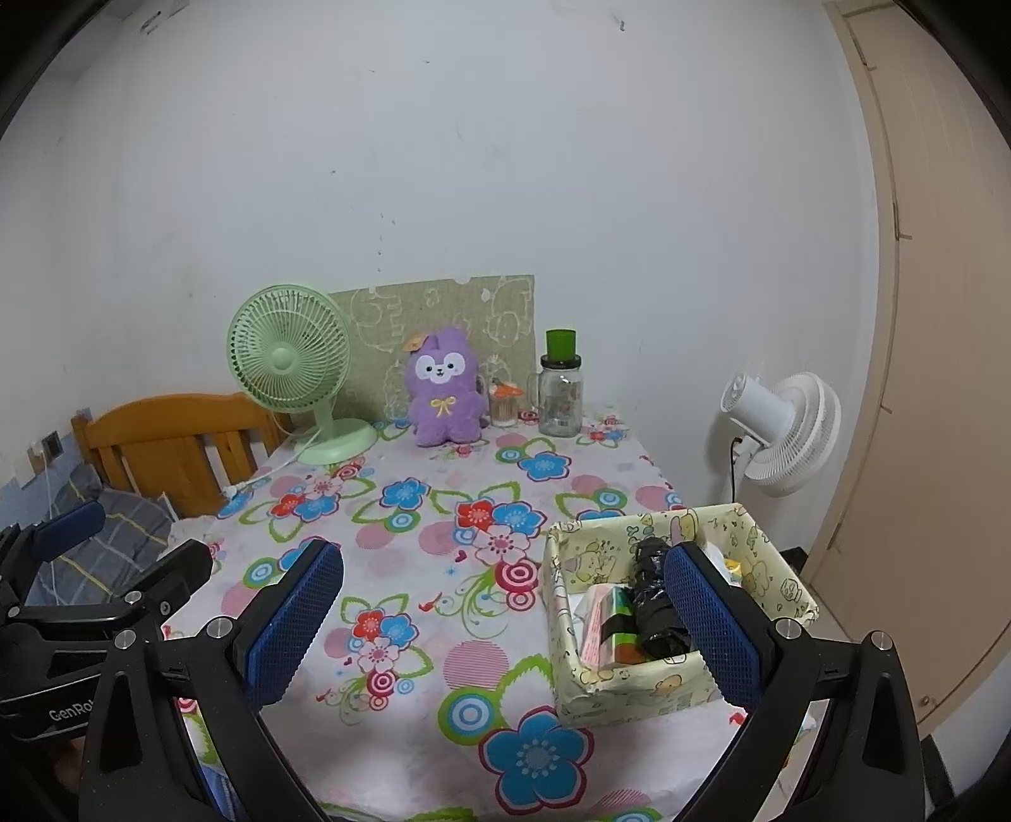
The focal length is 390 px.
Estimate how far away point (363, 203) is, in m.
0.640
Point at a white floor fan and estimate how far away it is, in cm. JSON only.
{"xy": [791, 423], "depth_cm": 65.9}
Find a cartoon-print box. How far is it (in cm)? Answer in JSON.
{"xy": [587, 552], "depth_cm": 33.8}
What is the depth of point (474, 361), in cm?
73.4
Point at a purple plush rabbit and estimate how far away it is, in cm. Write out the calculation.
Position in the image: (447, 403)
Edges: (408, 389), (477, 383)
Span in pixels = sqrt((477 - 408)**2 + (389 - 383)**2) = 69 px
Actual span ~ 13.0 cm
Distance = focal length * actual span / span in pixels = 390 * 13.0 / 69 = 73.5 cm
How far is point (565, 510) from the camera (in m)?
0.510
